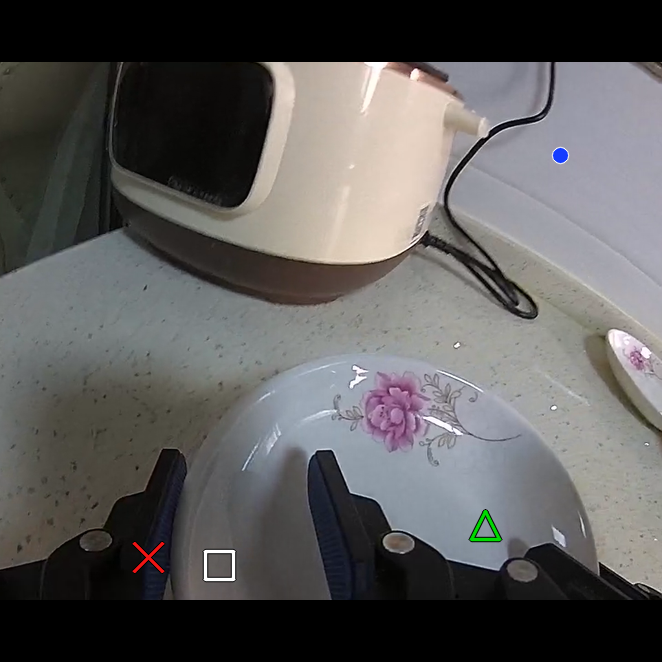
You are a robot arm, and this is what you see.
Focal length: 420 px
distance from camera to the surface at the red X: 7 centimetres
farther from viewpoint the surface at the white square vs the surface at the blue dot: The surface at the blue dot
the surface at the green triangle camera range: 15 centimetres
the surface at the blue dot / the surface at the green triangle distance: 40 centimetres
